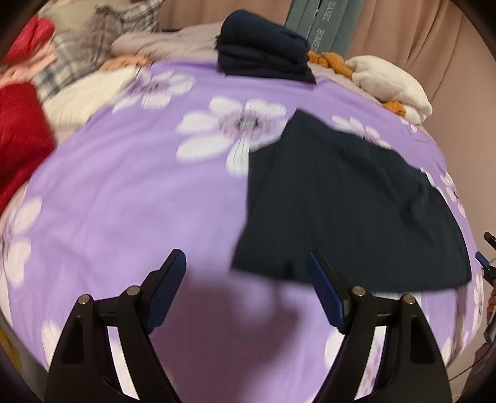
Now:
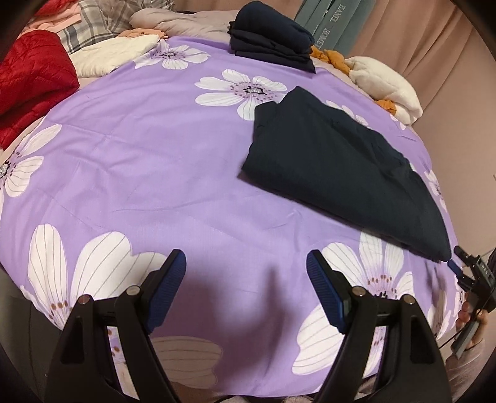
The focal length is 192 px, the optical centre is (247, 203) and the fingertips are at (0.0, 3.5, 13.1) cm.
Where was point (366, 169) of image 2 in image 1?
[385, 213]
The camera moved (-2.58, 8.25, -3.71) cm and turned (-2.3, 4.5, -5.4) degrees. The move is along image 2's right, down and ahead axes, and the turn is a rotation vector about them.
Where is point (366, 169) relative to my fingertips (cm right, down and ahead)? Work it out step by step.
In image 1: (385, 213)
Lens distortion: too large to triangulate
Estimated depth: about 28.0 cm
Right of the camera: about 20.3 cm
Down from the camera: about -5.9 cm
Offset = (right, down, depth) - fingertips = (20.3, -5.9, 28.0) - (0.0, 3.5, 13.1) = (20.3, -9.4, 14.9) cm
Between the fingers? no
